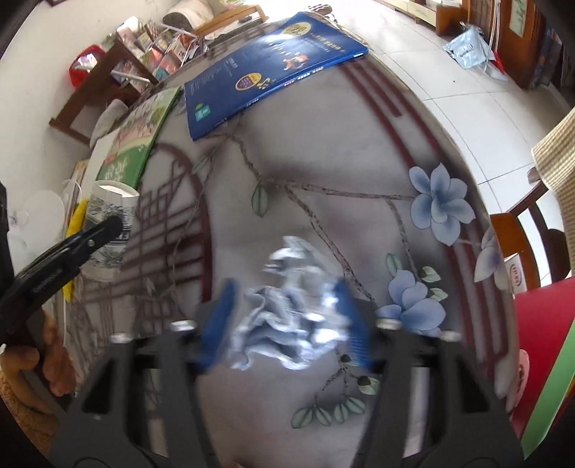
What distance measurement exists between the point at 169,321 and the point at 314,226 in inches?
6.66

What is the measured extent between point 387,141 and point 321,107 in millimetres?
78

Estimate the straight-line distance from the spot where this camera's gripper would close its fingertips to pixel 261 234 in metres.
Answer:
0.06

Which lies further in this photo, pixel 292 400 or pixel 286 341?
pixel 292 400

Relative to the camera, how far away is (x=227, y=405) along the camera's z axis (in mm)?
141

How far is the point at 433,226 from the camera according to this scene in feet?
0.45

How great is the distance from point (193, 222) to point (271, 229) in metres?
0.09

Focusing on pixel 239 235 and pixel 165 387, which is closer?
pixel 165 387

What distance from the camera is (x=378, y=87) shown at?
18.7cm

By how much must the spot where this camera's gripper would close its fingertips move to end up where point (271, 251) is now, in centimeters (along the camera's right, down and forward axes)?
(-1.2, -1.7, 4.2)

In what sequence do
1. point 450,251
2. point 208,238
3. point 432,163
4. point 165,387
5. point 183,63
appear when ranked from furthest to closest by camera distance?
point 183,63, point 208,238, point 432,163, point 450,251, point 165,387

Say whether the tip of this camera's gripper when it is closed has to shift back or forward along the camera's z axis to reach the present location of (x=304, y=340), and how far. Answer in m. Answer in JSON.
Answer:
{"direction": "back", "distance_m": 0.028}

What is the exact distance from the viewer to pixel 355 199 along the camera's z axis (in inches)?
6.37

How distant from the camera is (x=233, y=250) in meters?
0.18

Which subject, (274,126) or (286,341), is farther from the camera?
(274,126)

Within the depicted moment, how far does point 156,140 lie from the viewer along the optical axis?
288 mm

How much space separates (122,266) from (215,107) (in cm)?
24.2

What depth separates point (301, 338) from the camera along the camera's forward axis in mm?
102

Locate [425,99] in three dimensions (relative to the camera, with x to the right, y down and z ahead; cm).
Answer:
(82.4, -74.4, 95.5)

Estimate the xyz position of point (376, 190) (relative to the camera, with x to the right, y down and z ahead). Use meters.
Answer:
(0.069, -0.027, 0.159)

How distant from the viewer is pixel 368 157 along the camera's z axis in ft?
0.55

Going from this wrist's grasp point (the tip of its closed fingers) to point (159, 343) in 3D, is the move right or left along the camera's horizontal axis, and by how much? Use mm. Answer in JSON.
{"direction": "left", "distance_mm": 47}

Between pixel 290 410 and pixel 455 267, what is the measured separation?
163 millimetres

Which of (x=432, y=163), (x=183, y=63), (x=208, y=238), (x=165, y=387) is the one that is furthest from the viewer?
(x=183, y=63)

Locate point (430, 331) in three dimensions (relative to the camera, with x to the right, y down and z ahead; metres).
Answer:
(0.099, 0.073, 0.116)

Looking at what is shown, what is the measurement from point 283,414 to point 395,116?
274 millimetres

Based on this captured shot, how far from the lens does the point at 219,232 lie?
19.3 centimetres
